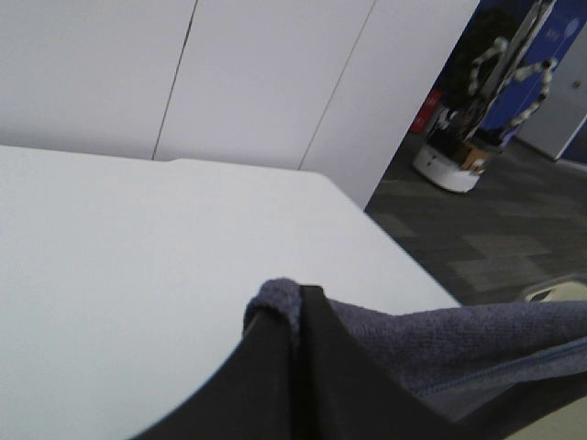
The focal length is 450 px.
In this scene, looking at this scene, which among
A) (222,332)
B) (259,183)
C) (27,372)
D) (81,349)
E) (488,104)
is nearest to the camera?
(27,372)

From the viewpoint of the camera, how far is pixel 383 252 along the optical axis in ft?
3.103

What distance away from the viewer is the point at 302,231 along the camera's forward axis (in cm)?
89.1

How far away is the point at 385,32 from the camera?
1.152 metres

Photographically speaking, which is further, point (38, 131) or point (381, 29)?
point (381, 29)

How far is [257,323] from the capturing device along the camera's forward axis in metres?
0.095

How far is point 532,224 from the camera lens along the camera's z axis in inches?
164.17

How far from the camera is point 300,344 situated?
0.324ft

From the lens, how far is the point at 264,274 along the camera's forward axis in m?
0.725

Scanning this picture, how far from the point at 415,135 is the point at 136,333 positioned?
5.345 metres

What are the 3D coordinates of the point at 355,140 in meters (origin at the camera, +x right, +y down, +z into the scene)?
(0.185, -0.173, 1.318)

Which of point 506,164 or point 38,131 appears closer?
point 38,131

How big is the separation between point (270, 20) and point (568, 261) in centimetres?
362.7

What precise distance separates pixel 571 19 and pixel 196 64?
20.573 feet

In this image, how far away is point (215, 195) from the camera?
2.904 ft

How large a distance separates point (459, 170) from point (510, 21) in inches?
70.31

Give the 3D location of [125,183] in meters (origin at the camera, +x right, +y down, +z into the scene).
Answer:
(-0.293, -0.029, 0.798)
